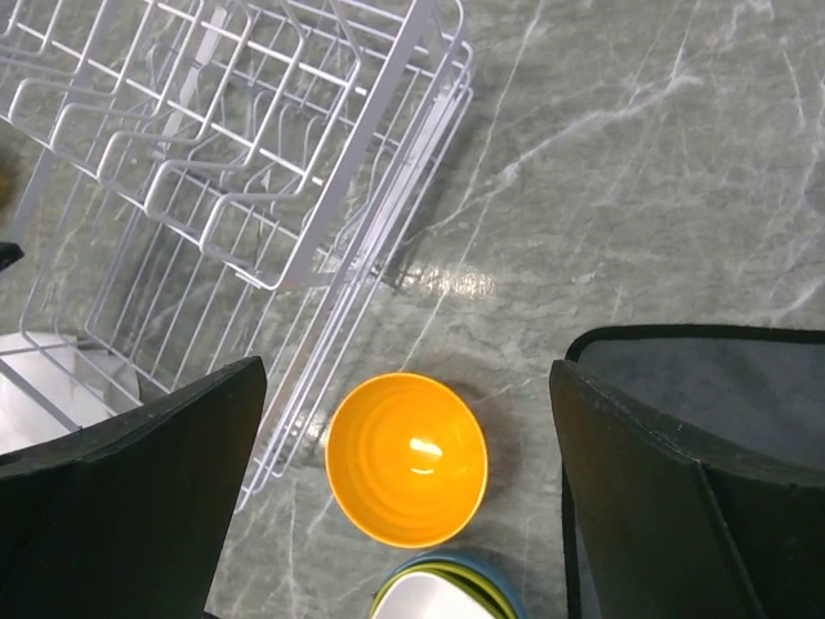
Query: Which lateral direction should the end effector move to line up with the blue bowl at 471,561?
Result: Right
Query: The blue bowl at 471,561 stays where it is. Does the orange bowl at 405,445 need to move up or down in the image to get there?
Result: Down
